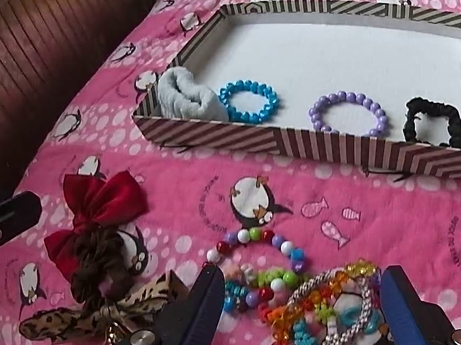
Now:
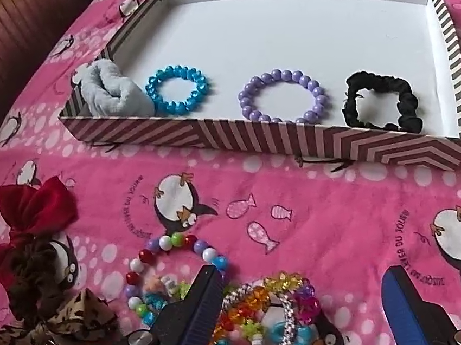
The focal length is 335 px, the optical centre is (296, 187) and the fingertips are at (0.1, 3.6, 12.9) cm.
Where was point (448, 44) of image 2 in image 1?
out of view
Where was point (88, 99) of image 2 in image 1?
[166, 102]
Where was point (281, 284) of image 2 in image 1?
[358, 270]
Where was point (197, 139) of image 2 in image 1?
[274, 146]
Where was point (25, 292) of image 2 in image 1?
[92, 275]
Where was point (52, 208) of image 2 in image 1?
[121, 200]
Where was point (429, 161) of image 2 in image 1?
out of view
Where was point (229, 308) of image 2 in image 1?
[305, 293]
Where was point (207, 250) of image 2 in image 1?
[284, 243]
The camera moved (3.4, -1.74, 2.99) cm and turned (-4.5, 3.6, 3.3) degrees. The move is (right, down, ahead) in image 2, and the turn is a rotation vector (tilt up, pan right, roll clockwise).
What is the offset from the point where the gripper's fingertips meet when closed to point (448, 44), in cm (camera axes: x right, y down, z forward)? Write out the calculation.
Match in image 1: out of view, so can't triangulate
Depth ≈ 24.2 cm
Right of the camera ≈ 12.7 cm
Down from the camera ≈ -12.1 cm
From the fingertips = (right, down, depth) − fingertips = (12.7, -12.1, 24.2) − (0.1, 3.6, 12.9) = (12.6, -15.7, 11.3) cm
Between the fingers? no
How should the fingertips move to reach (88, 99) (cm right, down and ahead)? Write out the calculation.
Match in image 1: (166, 102)
Lens distortion: too large to triangulate
Depth ≈ 22.8 cm
Right of the camera ≈ -17.0 cm
Down from the camera ≈ -7.2 cm
From the fingertips = (right, down, depth) − fingertips = (-17.0, -7.2, 22.8) − (0.1, 3.6, 12.9) = (-17.1, -10.8, 9.9) cm
Between the fingers? no
